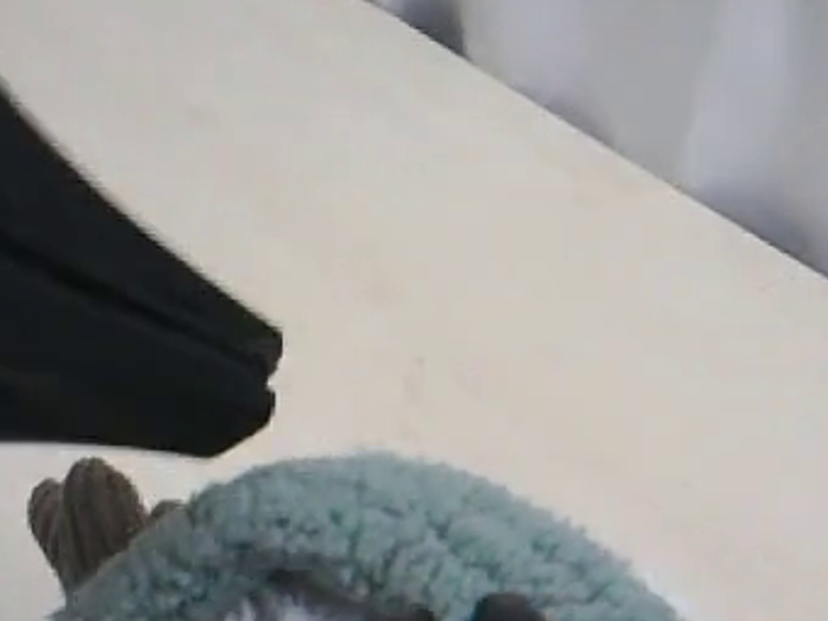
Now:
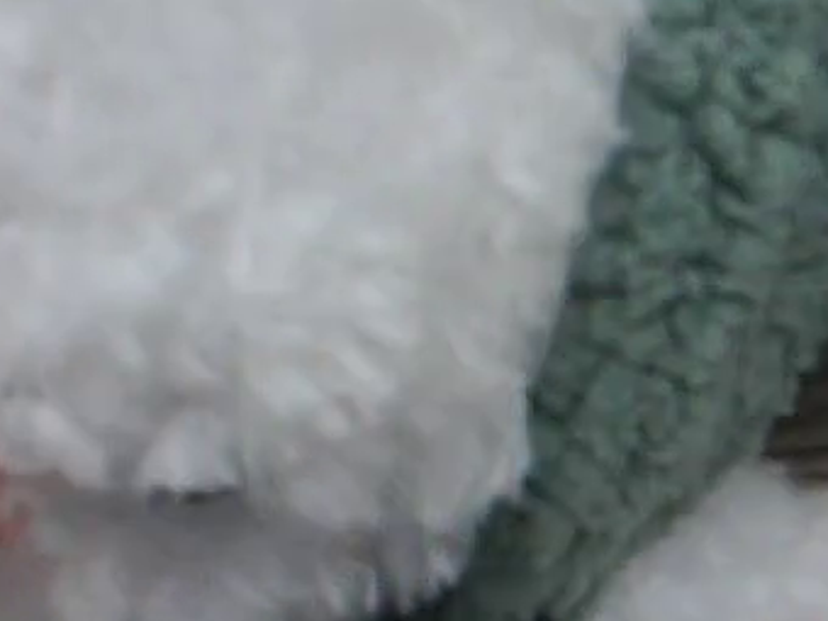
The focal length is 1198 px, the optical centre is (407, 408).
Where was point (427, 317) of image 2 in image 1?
out of view
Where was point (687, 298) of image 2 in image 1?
out of view
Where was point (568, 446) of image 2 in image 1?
out of view
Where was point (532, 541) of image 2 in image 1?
out of view
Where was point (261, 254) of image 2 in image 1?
out of view
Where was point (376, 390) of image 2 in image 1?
out of view
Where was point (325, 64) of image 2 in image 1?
out of view
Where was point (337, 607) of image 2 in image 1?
out of view
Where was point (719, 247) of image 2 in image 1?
out of view
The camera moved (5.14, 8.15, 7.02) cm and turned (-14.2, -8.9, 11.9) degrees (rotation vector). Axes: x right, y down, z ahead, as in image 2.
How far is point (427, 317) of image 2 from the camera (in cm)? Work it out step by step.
Same point in image 1: out of view, so can't triangulate
Depth by eye ~ 8.8 cm
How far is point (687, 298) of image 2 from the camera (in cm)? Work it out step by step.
Same point in image 1: out of view, so can't triangulate
Depth by eye ~ 10.2 cm
